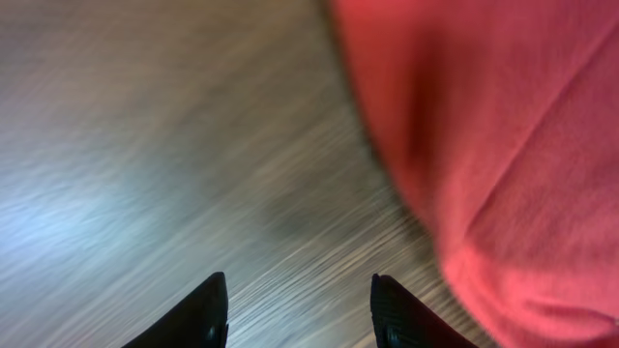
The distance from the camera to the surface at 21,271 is 11.6 centimeters.
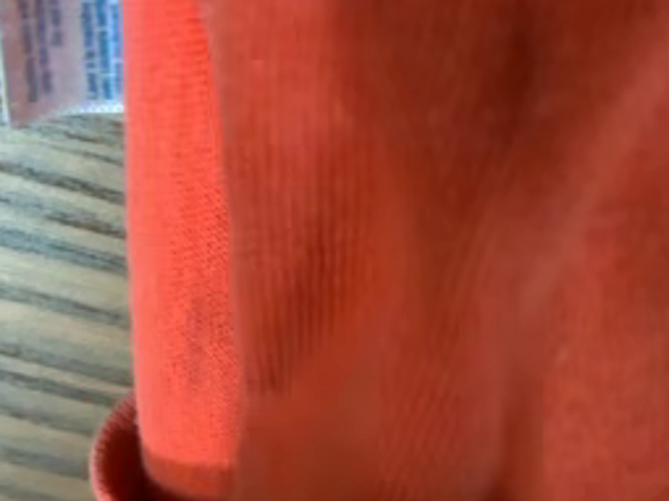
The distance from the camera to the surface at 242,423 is 9.8 centimeters.
